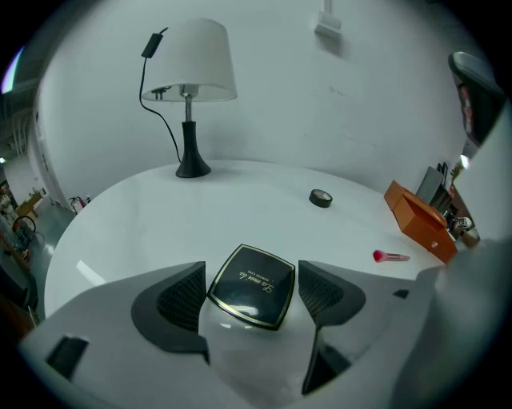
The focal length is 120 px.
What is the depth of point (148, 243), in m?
0.129
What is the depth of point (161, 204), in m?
0.198
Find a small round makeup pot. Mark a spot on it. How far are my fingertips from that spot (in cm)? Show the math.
Where the fingertips would meet: at (263, 259), depth ~ 11.0 cm
Small round makeup pot: at (322, 198), depth ~ 24.3 cm
Ahead = object depth - fingertip depth = 24.3 - 11.0 = 13.3 cm
Right of the fingertips ~ 13.7 cm
Down from the fingertips ~ -6.5 cm
Straight-line distance = sqrt(ahead**2 + right**2 + down**2) = sqrt(13.3**2 + 13.7**2 + (-6.5)**2) = 20.2 cm
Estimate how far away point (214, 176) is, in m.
0.317
